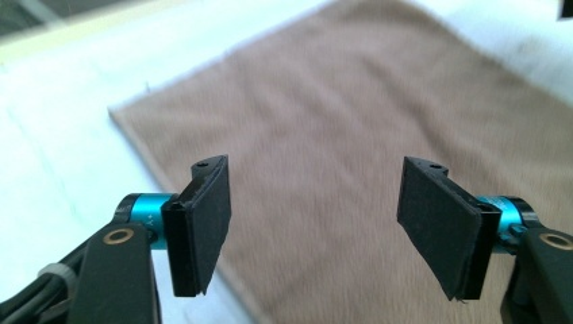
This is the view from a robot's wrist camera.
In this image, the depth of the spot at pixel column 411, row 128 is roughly 24.9 centimeters.
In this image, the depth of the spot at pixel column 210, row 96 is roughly 25.0 centimeters.
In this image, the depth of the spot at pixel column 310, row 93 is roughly 26.3 centimeters.
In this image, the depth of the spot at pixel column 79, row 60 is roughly 26.3 centimeters.
